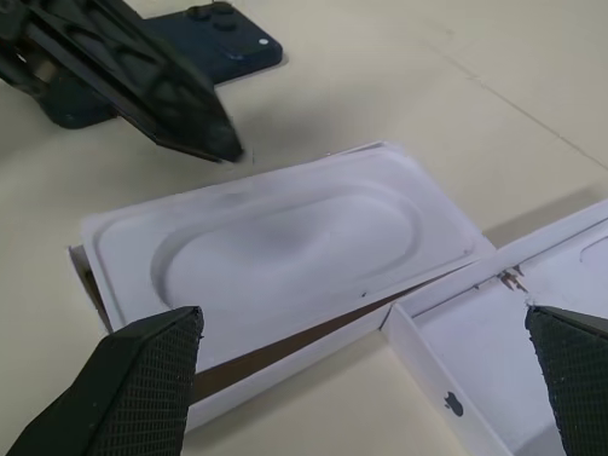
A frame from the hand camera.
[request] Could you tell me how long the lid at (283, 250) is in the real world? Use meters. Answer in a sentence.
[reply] The length of the lid at (283, 250) is about 0.175 m.
